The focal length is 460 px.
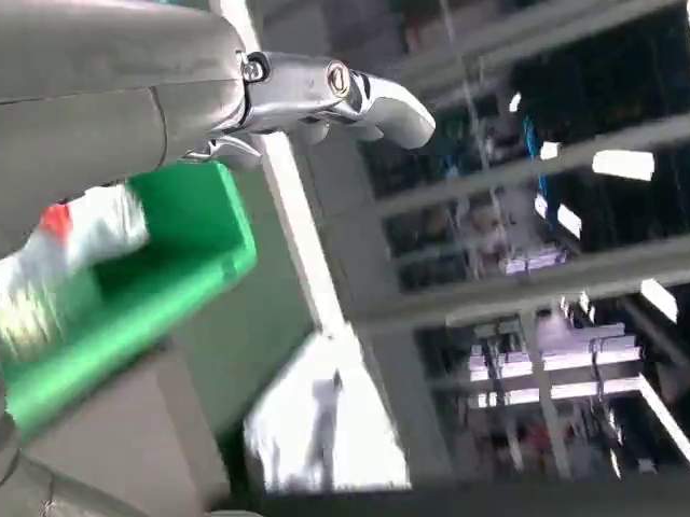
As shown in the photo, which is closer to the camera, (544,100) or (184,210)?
(184,210)

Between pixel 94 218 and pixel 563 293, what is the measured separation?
265.4cm

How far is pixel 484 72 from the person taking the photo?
2496mm

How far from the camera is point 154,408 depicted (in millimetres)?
362

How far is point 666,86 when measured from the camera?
2.328 m

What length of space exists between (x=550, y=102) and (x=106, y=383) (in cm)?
263.5

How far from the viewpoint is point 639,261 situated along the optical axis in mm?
2498

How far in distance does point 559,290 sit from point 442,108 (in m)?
1.189

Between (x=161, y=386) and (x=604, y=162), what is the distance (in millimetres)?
2650

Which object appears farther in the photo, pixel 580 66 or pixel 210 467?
pixel 580 66

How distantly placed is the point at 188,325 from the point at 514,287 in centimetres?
251.4

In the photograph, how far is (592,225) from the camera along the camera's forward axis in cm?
256.8

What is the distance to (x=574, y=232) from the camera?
2.598m

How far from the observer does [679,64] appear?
229.2 centimetres

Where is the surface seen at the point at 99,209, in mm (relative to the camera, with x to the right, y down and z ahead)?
(-198, -40, 358)

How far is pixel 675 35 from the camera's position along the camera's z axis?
226.7 centimetres

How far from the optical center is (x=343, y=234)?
2.901 m

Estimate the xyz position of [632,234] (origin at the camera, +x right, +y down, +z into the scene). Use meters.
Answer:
(1.510, -0.128, 2.527)

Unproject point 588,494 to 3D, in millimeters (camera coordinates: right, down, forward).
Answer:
(151, 148, 295)

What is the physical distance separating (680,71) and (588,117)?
0.420 meters

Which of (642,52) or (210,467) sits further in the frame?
(642,52)
